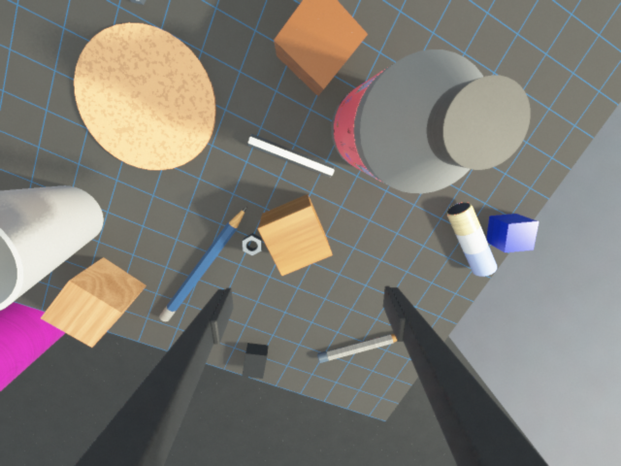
- finger-to-cube at column 318, row 42 gap: 15.7 centimetres
- up/down move to align with the bottle at column 409, row 125 (tool frame): up 7.2 centimetres
- the coaster at column 145, row 96 lateral side vs the fingertips: left
- closest to fingertips between the pencil at column 202, row 266 and the battery at column 472, row 239: the pencil
- the driver bit at column 290, row 155 from gripper fingertips: 14.0 centimetres
- the bottle at column 409, row 125 side relative to gripper (left/right): right
